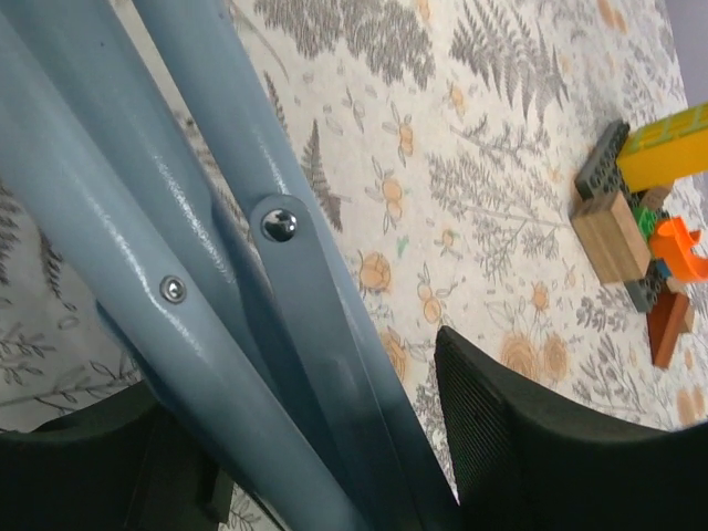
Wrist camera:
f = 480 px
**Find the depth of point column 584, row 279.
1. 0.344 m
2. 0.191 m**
1. 0.344 m

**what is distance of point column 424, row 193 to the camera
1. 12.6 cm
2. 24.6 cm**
2. 24.6 cm

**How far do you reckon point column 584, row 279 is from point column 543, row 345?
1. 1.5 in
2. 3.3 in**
2. 3.3 in

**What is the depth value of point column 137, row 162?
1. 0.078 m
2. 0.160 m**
1. 0.078 m

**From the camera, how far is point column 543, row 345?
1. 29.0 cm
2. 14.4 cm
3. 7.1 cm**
1. 29.0 cm

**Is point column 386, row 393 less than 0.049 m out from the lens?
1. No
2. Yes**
1. No

